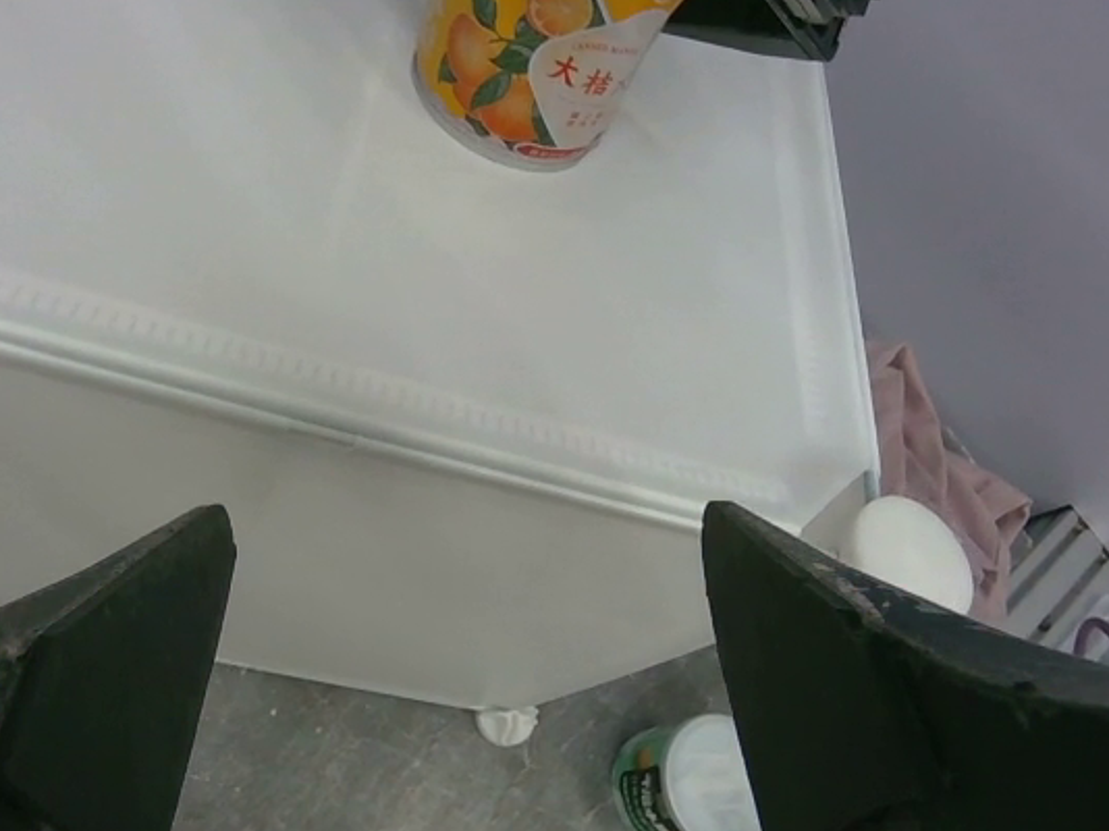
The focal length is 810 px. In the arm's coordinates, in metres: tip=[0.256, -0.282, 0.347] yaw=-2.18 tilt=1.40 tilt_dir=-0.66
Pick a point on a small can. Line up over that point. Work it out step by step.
Small can: pixel (534, 38)
Going straight down, the gripper lands at: (281, 747)
Offset right in the picture ≈ 0.015 m
Offset up in the picture ≈ 0.129 m
Picture right, in the arm's axes = (cos(yaw), sin(yaw)) = (cos(-2.18), sin(-2.18)) = (-0.572, -0.820)
Picture up, in the arm's axes = (-sin(yaw), cos(yaw)) = (0.820, -0.572)
Move = offset right * picture right + offset up * picture up = 0.015 * (-0.572, -0.820) + 0.129 * (0.820, -0.572) = (0.097, -0.086) m
Target = tip + move = (0.256, -0.282) + (0.097, -0.086) = (0.353, -0.368) m
Distance to move = sqrt(0.097^2 + (-0.086)^2) = 0.130 m
Lined up before moving (within 0.02 m)? 0.130 >= 0.02, so no
